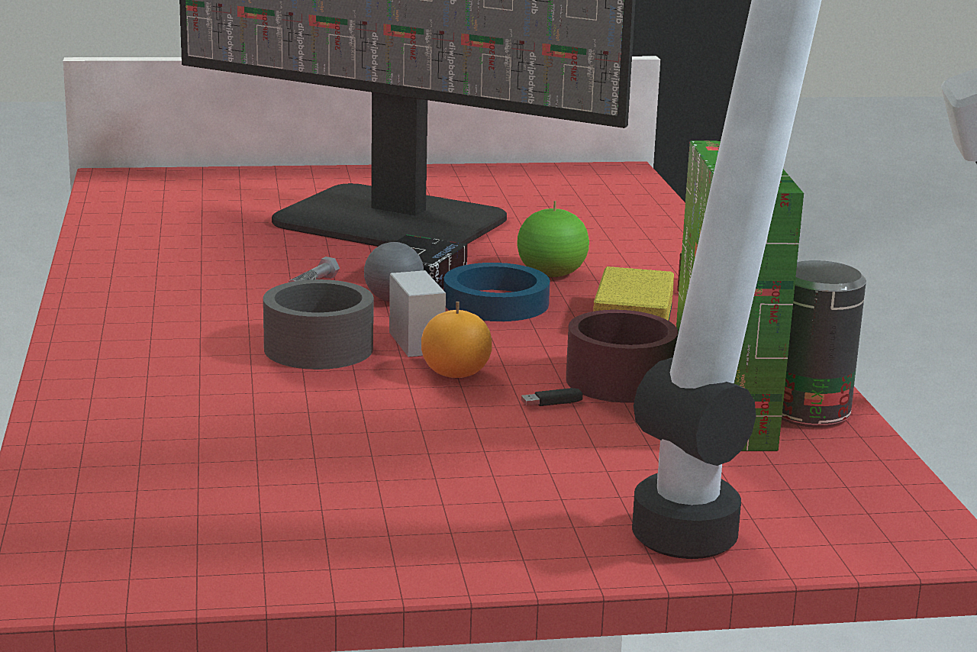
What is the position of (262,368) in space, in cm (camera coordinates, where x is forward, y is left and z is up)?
(142.7, 19.2, -3.6)

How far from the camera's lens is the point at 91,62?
1.968 m

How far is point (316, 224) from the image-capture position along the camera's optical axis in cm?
178.1

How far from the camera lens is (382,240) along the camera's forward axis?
1743 mm

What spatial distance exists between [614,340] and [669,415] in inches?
13.58

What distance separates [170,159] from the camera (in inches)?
79.68

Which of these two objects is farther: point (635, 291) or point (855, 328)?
point (635, 291)

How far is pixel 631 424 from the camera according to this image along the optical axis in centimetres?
134.0

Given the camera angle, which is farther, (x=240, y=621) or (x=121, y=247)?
(x=121, y=247)

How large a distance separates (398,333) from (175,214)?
0.455 m

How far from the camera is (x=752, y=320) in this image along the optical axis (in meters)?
1.259

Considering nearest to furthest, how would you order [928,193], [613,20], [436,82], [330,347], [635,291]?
[330,347], [635,291], [613,20], [436,82], [928,193]

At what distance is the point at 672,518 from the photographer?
1.120m

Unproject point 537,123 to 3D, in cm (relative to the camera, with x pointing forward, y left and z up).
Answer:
(207.9, -6.1, 25.1)

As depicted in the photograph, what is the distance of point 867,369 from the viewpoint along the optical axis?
3757mm

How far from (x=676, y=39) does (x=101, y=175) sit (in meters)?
2.255

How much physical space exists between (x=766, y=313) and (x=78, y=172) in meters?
1.018
